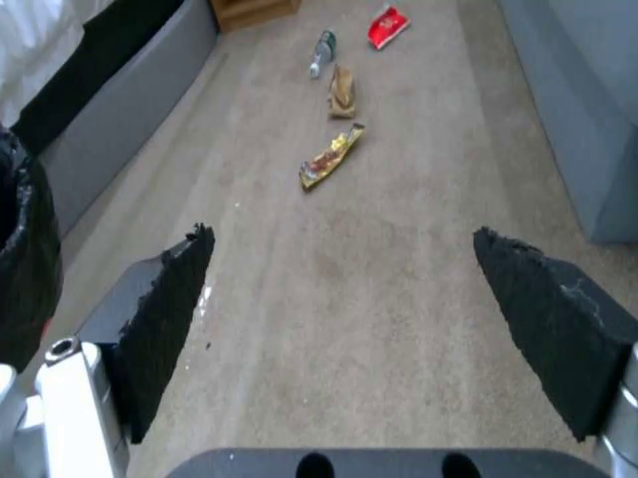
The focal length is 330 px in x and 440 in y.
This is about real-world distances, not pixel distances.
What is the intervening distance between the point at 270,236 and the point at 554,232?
0.542 metres

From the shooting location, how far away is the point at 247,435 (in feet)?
1.649

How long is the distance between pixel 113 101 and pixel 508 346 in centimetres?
120.6

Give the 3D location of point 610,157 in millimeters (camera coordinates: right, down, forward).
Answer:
(403, -87, 446)

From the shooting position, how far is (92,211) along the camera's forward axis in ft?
3.283

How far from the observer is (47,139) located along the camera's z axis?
89.2cm

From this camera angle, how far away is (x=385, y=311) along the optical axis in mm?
555

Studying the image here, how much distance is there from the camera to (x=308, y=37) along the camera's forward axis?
4.250ft

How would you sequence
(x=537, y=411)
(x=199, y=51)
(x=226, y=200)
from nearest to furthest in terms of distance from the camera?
(x=537, y=411) → (x=226, y=200) → (x=199, y=51)

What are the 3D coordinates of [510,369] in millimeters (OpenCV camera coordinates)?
(270, 137, 457)

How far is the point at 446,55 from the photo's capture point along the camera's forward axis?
944 mm

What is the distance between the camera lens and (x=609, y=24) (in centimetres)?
42.9

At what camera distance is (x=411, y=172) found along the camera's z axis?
72.3cm

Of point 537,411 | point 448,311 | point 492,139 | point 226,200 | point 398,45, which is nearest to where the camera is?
point 537,411

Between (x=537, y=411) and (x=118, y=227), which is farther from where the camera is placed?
(x=118, y=227)

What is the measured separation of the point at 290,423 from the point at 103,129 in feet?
3.167

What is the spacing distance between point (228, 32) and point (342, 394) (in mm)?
1514

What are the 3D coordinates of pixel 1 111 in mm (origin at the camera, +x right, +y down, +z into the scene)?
(-722, -221, 734)

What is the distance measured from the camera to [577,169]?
1.779 ft

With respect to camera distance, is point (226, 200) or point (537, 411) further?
point (226, 200)

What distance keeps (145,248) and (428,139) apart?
732 millimetres

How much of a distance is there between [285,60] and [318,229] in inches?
28.85

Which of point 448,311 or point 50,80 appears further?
point 50,80
